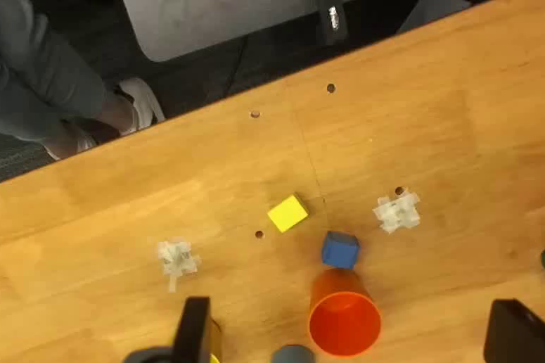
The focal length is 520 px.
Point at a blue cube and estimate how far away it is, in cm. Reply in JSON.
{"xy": [340, 243], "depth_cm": 55.3}
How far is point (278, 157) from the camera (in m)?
0.552
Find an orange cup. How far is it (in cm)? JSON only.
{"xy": [343, 317], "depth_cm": 60.6}
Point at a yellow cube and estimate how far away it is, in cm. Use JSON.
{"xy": [290, 212], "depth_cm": 54.4}
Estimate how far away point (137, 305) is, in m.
0.630
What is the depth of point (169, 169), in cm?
56.4
